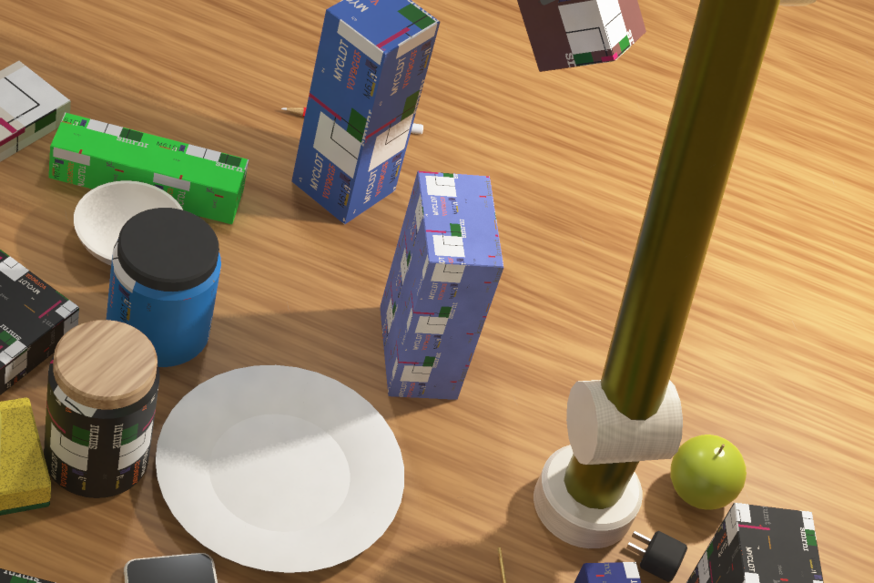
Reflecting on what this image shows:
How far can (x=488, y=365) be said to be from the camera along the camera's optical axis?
1.508m

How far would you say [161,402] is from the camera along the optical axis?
1411mm

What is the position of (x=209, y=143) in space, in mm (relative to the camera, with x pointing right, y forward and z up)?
(-214, 1615, 139)

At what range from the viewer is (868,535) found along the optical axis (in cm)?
147.1

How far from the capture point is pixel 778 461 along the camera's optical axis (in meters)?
1.504

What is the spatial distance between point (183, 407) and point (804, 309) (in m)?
0.609

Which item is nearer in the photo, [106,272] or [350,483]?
[350,483]

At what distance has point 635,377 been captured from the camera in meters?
1.283

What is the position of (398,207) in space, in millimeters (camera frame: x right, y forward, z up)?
(-36, 1611, 79)

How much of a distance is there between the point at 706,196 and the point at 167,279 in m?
0.434

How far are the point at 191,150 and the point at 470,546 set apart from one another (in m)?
0.445

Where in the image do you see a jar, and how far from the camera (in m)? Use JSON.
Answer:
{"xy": [166, 281], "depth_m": 1.351}

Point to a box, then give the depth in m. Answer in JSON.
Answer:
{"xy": [149, 163], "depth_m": 1.525}

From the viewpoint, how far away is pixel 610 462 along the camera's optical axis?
132.5 cm

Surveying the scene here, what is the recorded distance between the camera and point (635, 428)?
1307mm

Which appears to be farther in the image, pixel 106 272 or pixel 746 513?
pixel 106 272

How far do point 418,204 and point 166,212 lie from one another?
205 millimetres

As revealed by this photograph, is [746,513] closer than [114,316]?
Yes

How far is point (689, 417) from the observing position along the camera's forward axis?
1516 mm
